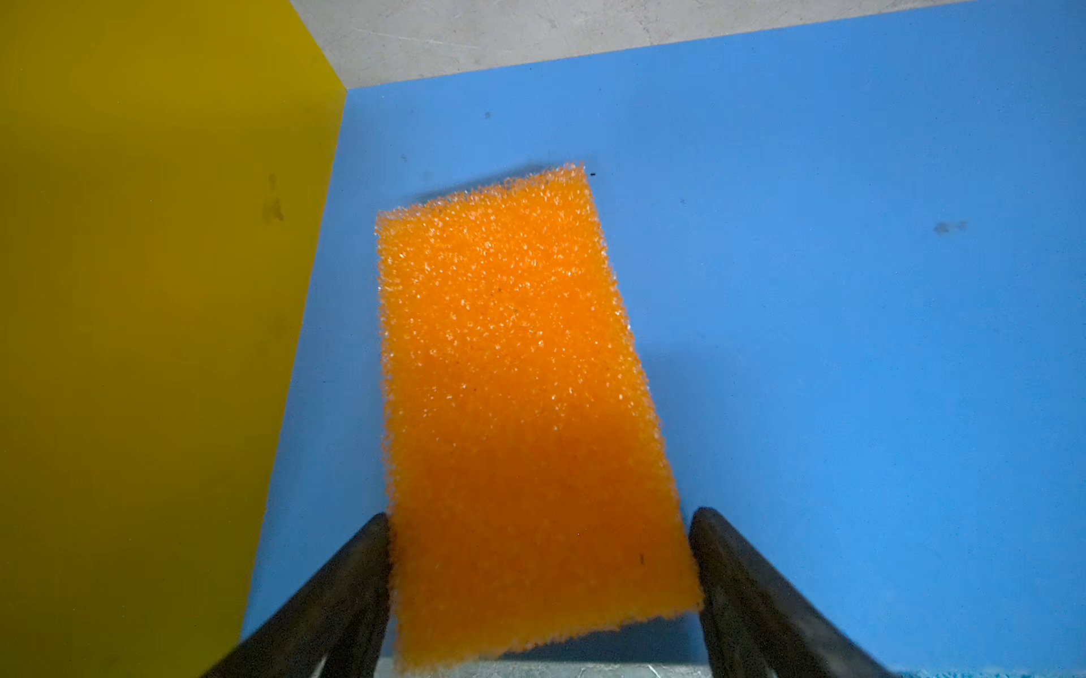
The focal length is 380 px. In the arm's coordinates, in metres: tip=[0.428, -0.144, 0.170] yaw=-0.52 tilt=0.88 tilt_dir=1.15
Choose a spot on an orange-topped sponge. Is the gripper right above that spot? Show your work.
Orange-topped sponge: pixel (526, 309)
Where the gripper would land: (544, 536)
Error right in the image ≈ -0.002 m
Error up in the image ≈ 0.054 m
Image right, in the arm's axes = (cos(yaw), sin(yaw)) = (cos(-0.52), sin(-0.52)) = (0.868, -0.497)
Image up, in the arm's axes = (-sin(yaw), cos(yaw)) = (0.497, 0.868)
Move = error right * image right + error up * image up = -0.002 * (0.868, -0.497) + 0.054 * (0.497, 0.868) = (0.025, 0.048) m
Target = tip + move = (0.428, -0.144) + (0.025, 0.048) = (0.453, -0.096) m
Distance to move = sqrt(0.025^2 + 0.048^2) = 0.054 m
Lined up (within 0.02 m)? 0.054 >= 0.02, so no
